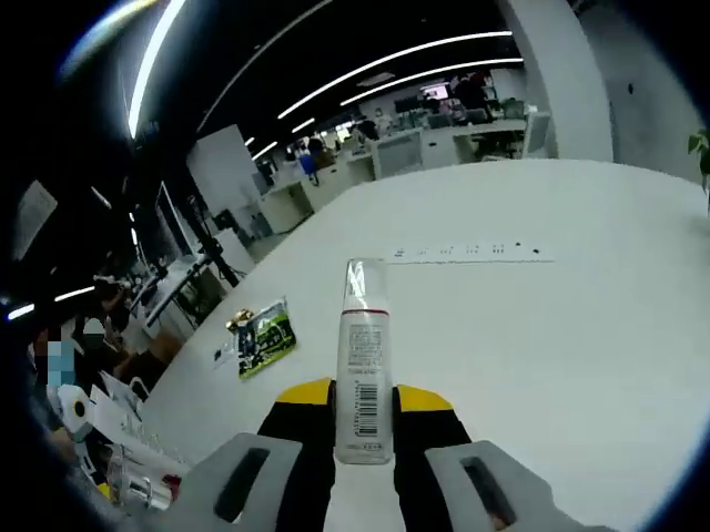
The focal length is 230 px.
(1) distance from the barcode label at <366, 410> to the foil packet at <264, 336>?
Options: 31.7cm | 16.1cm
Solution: 31.7cm
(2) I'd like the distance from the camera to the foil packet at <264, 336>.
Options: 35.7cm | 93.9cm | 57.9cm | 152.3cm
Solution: 35.7cm
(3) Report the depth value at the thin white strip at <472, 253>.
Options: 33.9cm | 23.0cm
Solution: 33.9cm
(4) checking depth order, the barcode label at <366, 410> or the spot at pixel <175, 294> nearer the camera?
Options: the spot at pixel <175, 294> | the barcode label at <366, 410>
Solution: the barcode label at <366, 410>
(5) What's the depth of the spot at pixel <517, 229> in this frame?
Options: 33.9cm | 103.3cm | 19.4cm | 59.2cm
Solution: 33.9cm
